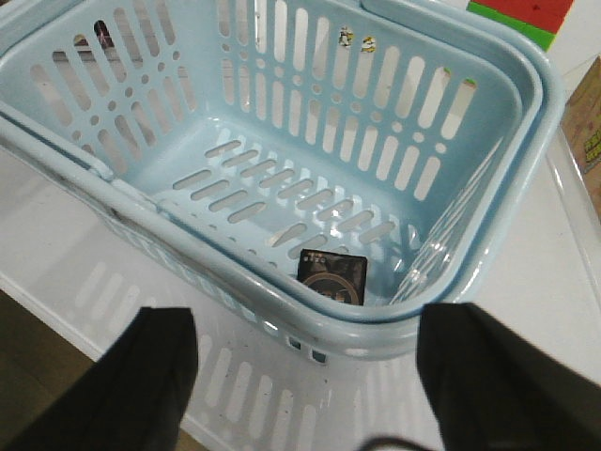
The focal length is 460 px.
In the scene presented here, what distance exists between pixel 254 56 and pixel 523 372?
1.174ft

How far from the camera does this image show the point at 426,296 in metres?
0.192

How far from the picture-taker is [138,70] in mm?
376

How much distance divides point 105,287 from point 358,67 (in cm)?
27.1

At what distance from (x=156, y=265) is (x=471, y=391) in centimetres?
35.3

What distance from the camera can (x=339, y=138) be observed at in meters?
0.402

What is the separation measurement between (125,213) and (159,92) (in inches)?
8.84

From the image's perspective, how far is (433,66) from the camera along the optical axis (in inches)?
12.35

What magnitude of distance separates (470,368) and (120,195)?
0.586ft

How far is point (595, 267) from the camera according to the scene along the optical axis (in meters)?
0.412

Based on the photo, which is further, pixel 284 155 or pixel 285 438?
pixel 284 155

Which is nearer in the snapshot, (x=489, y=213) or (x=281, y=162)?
(x=489, y=213)

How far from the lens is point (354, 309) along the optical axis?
18.8 cm

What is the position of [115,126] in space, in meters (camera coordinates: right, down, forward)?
(-0.149, -0.072, 0.380)

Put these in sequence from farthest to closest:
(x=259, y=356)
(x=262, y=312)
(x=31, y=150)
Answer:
(x=259, y=356), (x=31, y=150), (x=262, y=312)

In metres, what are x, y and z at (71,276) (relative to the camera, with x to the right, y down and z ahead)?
(-0.191, 0.052, 0.394)

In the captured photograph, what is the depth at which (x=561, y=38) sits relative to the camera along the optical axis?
0.582 metres

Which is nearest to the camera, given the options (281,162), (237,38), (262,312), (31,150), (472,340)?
(472,340)

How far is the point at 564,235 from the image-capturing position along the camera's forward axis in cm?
42.9

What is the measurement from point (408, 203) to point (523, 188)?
0.193 metres

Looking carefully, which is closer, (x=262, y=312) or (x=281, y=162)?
(x=262, y=312)

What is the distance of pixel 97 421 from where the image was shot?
74mm

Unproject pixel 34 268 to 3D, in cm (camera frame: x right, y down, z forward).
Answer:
(-22.4, 4.6, 39.7)
